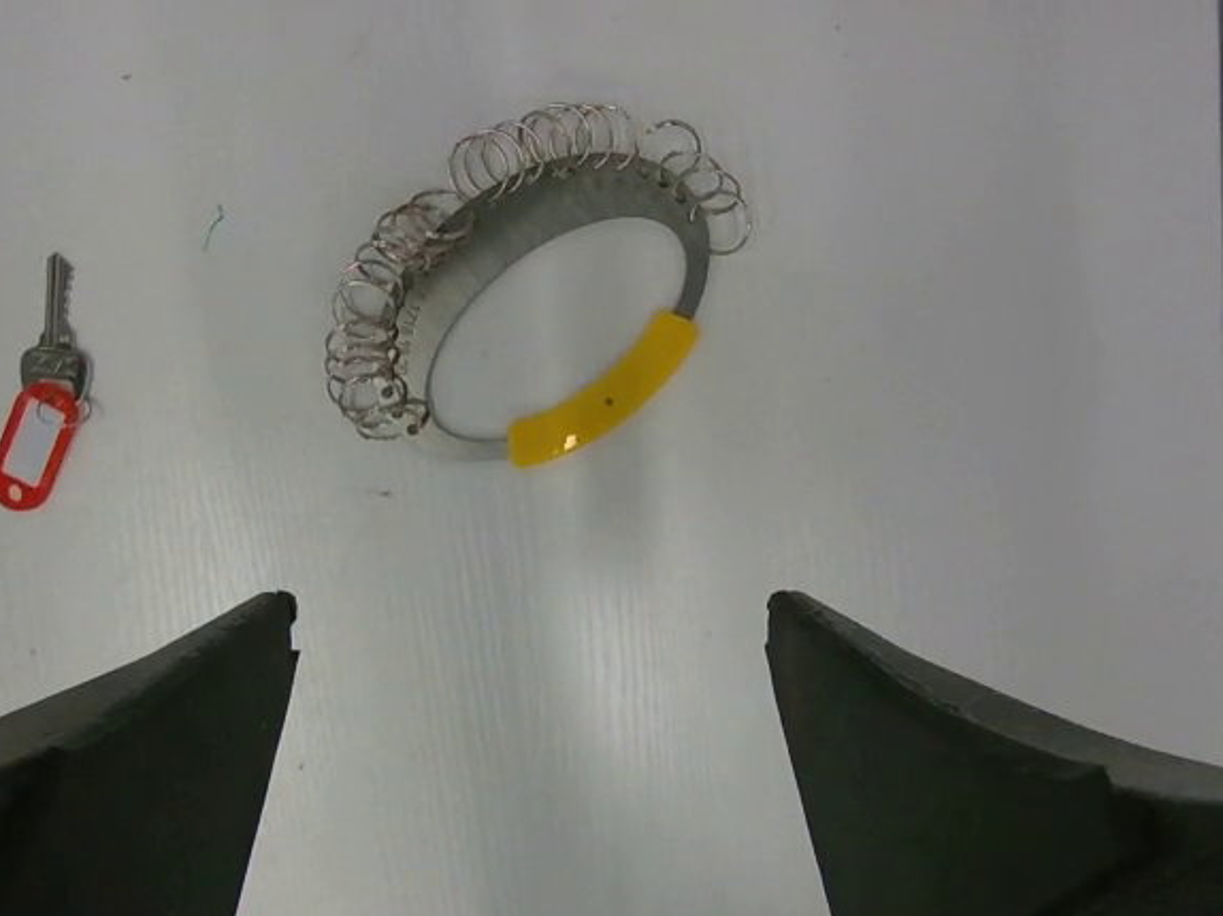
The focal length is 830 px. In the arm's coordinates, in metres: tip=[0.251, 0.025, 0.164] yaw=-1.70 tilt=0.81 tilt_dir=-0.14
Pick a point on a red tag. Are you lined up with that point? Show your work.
Red tag: at (41, 424)
Where the gripper would land if lowered vertically: (527, 524)
Gap right in the picture: about -0.175 m
Gap up in the picture: about 0.036 m
Picture right, in the arm's axes = (cos(yaw), sin(yaw)) = (cos(-1.70), sin(-1.70)) = (-0.129, -0.992)
Picture up, in the arm's axes = (-sin(yaw), cos(yaw)) = (0.992, -0.129)
Move = gap right * picture right + gap up * picture up = -0.175 * (-0.129, -0.992) + 0.036 * (0.992, -0.129) = (0.058, 0.169) m
Target = tip + move = (0.251, 0.025) + (0.058, 0.169) = (0.309, 0.194) m
Length of the move = sqrt(0.058^2 + 0.169^2) = 0.179 m
Lined up (within 0.02 m)? 0.179 >= 0.02, so no
